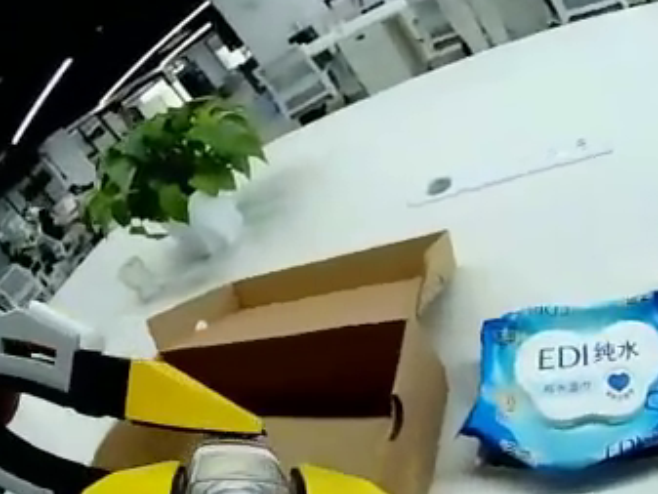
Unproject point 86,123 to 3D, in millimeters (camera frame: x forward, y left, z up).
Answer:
(5106, 3429, 1886)

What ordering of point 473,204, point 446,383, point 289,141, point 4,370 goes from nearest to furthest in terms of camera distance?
point 4,370 < point 446,383 < point 473,204 < point 289,141

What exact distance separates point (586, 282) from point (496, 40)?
2762 millimetres

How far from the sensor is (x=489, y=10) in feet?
7.670

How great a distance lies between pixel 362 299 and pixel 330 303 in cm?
3.8

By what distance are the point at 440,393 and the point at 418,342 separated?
52mm

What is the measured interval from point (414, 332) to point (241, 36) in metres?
5.734

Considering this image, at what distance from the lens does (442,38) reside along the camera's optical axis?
2.773 m

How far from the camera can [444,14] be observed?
2.588 meters

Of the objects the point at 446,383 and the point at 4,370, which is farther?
the point at 446,383

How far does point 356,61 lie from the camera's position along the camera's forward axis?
3.044 meters

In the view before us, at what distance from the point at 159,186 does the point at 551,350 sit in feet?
2.039

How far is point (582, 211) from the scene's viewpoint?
373 mm

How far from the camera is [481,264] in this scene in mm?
404

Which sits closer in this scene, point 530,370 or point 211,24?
point 530,370

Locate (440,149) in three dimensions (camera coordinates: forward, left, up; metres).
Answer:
(0.639, -0.183, 0.155)

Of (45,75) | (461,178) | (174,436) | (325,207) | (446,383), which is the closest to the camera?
(446,383)

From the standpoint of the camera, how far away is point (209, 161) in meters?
0.706

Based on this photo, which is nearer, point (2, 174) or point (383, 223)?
point (383, 223)

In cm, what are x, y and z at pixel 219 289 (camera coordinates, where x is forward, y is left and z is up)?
(51.9, 14.0, -5.6)

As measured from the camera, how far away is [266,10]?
15.951 ft

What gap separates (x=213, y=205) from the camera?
0.772m

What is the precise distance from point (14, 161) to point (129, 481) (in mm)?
6696
